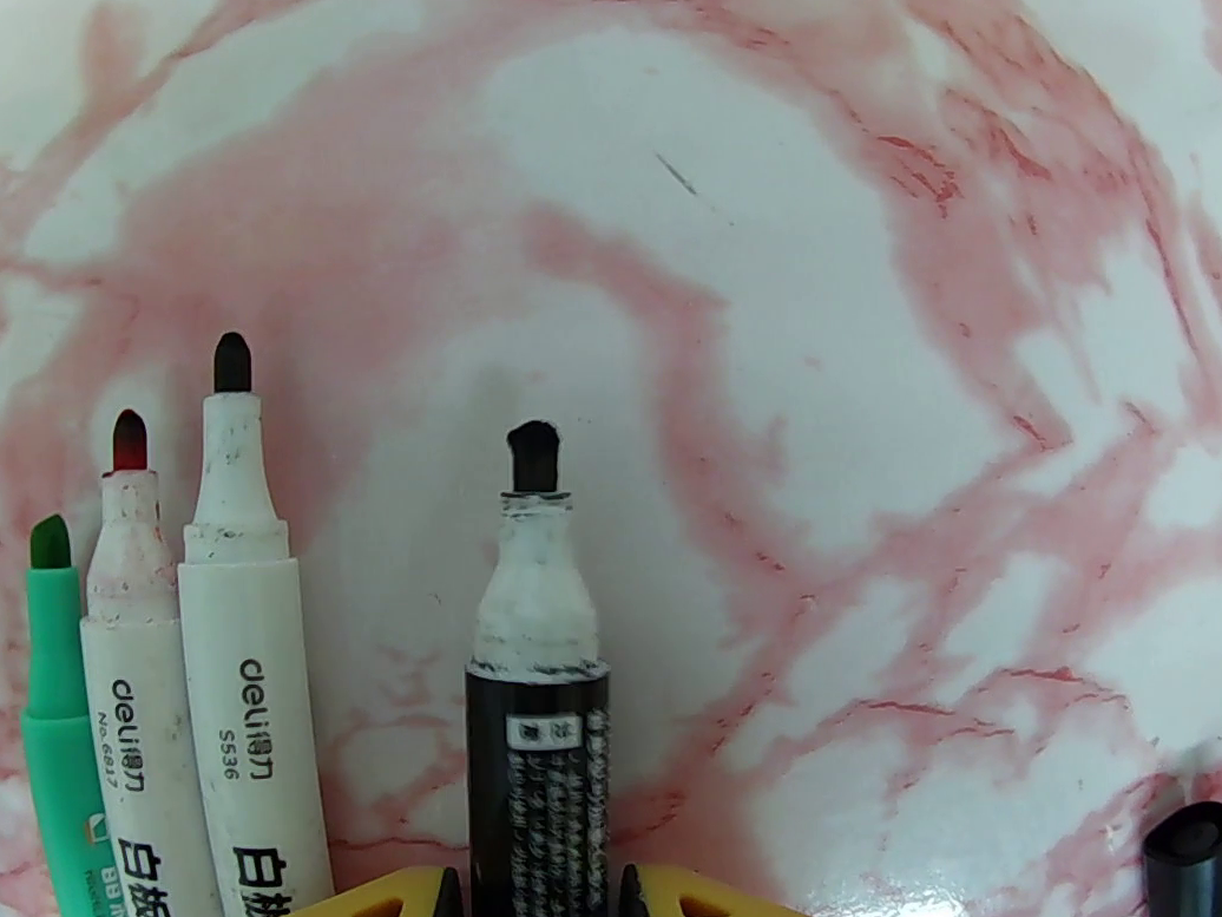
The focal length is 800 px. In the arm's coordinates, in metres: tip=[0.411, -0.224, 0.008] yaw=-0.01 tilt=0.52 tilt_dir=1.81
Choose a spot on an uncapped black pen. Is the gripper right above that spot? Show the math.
Uncapped black pen: pixel (537, 770)
Going straight down, the gripper lands at: (495, 871)
Gap right in the picture ≈ 0.007 m
Gap up in the picture ≈ 0.019 m
Picture right, in the arm's axes = (cos(yaw), sin(yaw)) = (cos(-0.01), sin(-0.01)) = (1.000, -0.010)
Picture up, in the arm's axes = (-sin(yaw), cos(yaw)) = (0.010, 1.000)
Move = gap right · picture right + gap up · picture up = 0.007 · (1.000, -0.010) + 0.019 · (0.010, 1.000) = (0.007, 0.019) m
Target = tip + move = (0.411, -0.224) + (0.007, 0.019) = (0.418, -0.205) m
Length of the move = √(0.007² + 0.019²) = 0.02025 m
Lined up (within 0.02 m)? 0.02025 ≥ 0.02, so no
